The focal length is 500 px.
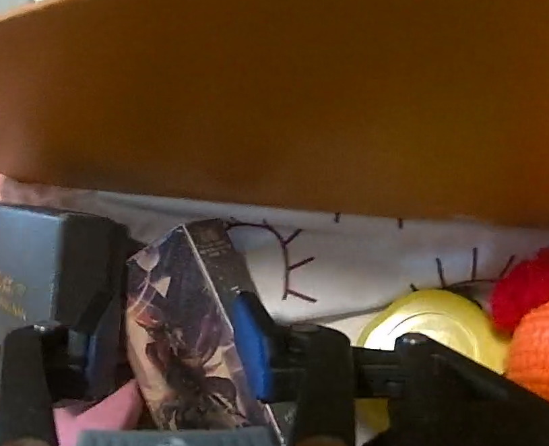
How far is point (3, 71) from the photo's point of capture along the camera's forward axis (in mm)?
116

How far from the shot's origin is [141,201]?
218 mm

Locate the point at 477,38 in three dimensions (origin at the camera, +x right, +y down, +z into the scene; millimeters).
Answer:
(33, -28, 72)

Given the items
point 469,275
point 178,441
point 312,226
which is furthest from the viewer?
point 312,226

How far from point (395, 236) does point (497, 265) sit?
0.120 feet

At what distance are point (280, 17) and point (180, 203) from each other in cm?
13.9

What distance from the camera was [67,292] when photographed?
16.8 centimetres

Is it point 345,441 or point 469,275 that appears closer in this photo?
point 345,441

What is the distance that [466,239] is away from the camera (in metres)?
0.158

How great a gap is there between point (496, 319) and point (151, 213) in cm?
14.7

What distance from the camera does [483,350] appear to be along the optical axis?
14.5 cm

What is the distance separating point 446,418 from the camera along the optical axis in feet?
0.221

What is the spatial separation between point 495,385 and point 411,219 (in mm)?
97

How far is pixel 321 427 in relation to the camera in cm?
6.6

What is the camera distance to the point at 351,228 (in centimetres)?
17.7

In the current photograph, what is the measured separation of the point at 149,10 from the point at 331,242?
11.3 cm

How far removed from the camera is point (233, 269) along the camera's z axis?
18.3 cm

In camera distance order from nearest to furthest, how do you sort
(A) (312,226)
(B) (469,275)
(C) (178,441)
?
(C) (178,441)
(B) (469,275)
(A) (312,226)

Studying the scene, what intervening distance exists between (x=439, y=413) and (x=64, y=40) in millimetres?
101

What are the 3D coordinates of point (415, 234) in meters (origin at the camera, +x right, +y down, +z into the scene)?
(0.048, 0.004, 0.166)

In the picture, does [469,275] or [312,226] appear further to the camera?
[312,226]

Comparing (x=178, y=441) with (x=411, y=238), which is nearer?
(x=178, y=441)

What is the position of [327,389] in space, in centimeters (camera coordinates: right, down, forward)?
(0.9, 2.7, 7.8)
